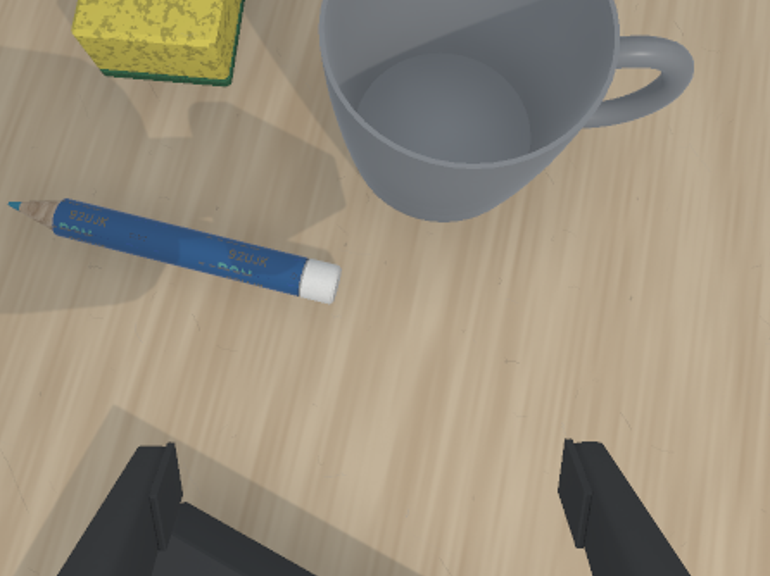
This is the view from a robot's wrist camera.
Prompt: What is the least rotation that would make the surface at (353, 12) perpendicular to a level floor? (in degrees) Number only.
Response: 4

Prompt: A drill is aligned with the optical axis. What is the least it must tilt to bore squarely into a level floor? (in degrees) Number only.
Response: 10

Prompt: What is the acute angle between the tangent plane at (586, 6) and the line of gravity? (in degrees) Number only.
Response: 2

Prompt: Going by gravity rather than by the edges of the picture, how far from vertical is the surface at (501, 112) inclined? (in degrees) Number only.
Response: 90

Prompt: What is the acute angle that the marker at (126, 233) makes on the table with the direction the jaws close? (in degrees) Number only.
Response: 15

